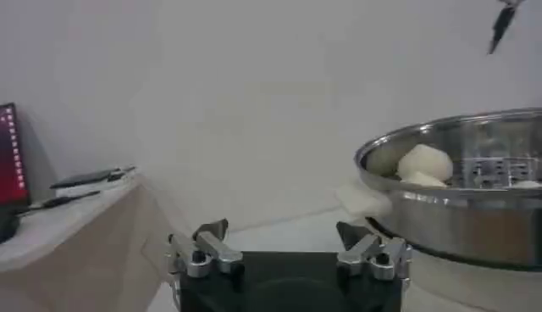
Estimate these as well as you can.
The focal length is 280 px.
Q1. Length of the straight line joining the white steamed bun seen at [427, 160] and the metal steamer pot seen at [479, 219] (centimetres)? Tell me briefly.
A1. Roughly 19.9 cm.

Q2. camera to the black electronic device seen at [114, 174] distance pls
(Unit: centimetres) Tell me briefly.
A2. About 66.6 cm.

